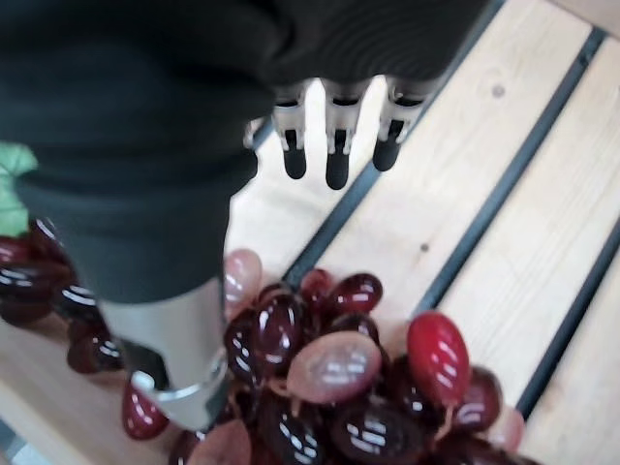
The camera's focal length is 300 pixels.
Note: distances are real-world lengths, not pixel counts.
Please give distance of the spot at (397, 446) from the spot at (306, 198).
Answer:
145 millimetres
Estimate how far from the lens the spot at (306, 198) is.
Answer:
206 millimetres
Work out how far the spot at (559, 247) is from the spot at (480, 342).
Answer:
81 millimetres
The spot at (141, 379) closer than the spot at (559, 247)? (Y/N)
Answer:
Y
So which is further, the spot at (131, 349) or the spot at (480, 342)?
Answer:
the spot at (480, 342)
i need the depth for the spot at (397, 203)
Answer:
203 millimetres
What's the camera depth reading for the spot at (397, 446)?
Answer:
106 millimetres
Taking depth into account, what's the distance between the spot at (397, 203) and the spot at (141, 379)?
Answer:
176 millimetres
